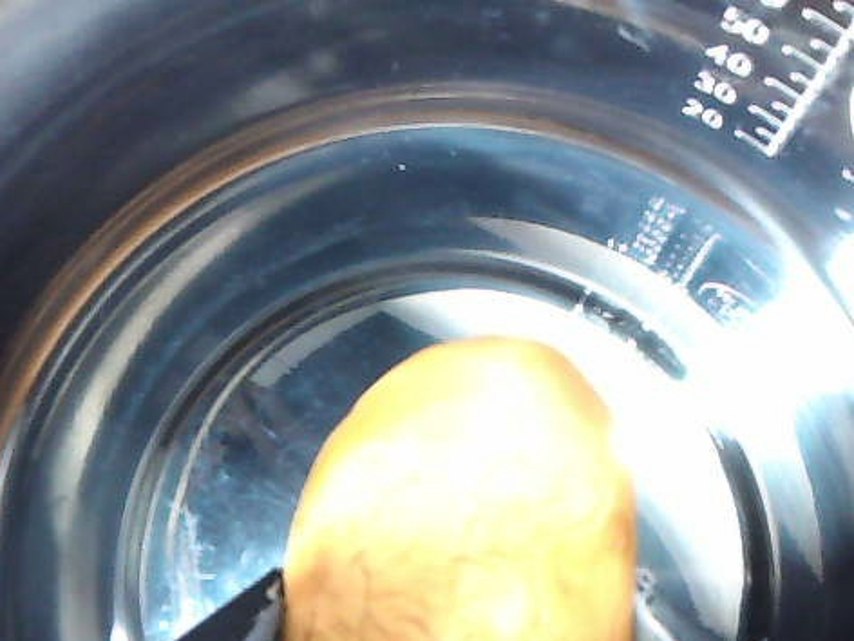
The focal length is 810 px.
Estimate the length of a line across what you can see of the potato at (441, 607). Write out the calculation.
Physical span ~ 5.0 cm
Edge pixels: (283, 589), (631, 630)
Span in pixels = sqrt((631 - 283)**2 + (630 - 589)**2) = 350 px
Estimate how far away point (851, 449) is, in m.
0.148
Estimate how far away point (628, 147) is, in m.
0.146
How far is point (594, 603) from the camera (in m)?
0.111
